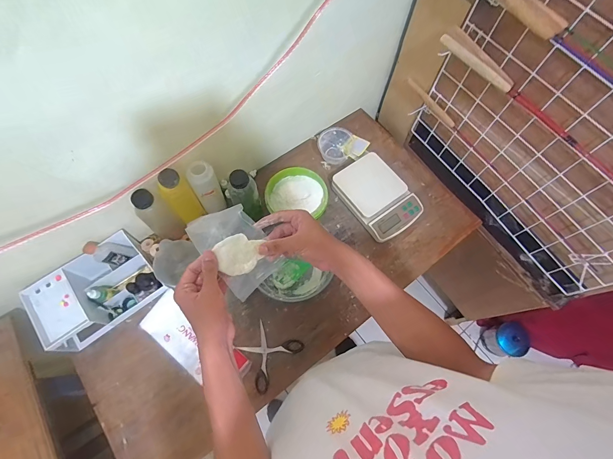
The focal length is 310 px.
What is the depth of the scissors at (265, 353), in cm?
70.3
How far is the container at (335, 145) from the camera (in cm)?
89.0
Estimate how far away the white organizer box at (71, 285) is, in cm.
69.5
